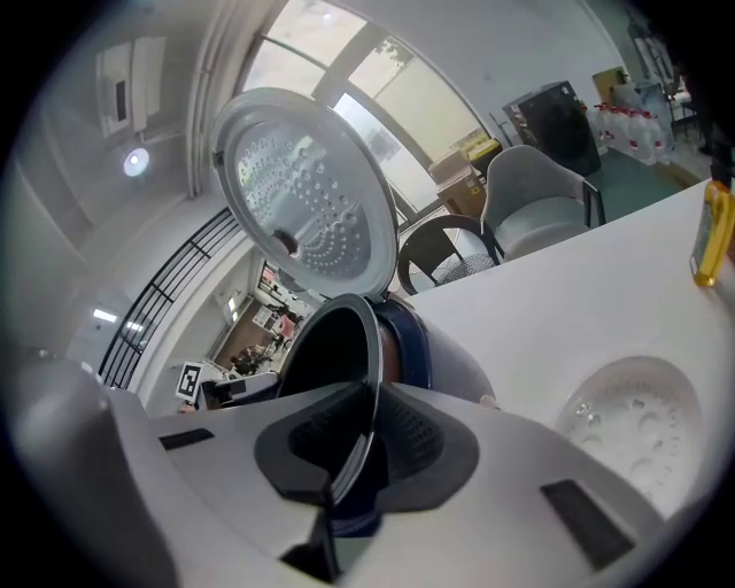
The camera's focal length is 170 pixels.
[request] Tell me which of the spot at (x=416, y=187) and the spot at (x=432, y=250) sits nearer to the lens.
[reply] spot at (x=432, y=250)
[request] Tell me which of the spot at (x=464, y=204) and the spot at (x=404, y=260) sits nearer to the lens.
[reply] spot at (x=404, y=260)
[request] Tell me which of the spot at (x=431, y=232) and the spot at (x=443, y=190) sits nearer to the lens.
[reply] spot at (x=431, y=232)
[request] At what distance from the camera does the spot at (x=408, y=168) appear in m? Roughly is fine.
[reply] 2.7
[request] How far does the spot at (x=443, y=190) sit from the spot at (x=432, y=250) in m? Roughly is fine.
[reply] 1.5
